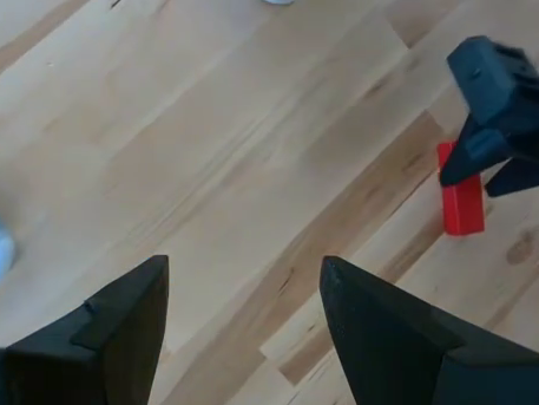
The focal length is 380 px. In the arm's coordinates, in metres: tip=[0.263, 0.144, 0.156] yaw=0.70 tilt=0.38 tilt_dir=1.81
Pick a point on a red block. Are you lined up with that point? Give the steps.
Red block: at (461, 195)
Where the gripper would land: (190, 232)
Gap right in the picture ≈ 0.213 m
Gap up in the picture ≈ 0.027 m
Picture right, in the arm's axes = (cos(yaw), sin(yaw)) = (cos(0.70), sin(0.70)) = (0.765, 0.644)
Picture up, in the arm's axes = (-sin(yaw), cos(yaw)) = (-0.644, 0.765)
Move = gap right × picture right + gap up × picture up = 0.213 × (0.765, 0.644) + 0.027 × (-0.644, 0.765) = (0.146, 0.158) m
Goal = tip + move = (0.263, 0.144) + (0.146, 0.158) = (0.409, 0.302) m
Length of the move = √(0.146² + 0.158²) = 0.215 m
Lined up (within 0.02 m)? 0.215 ≥ 0.02, so no
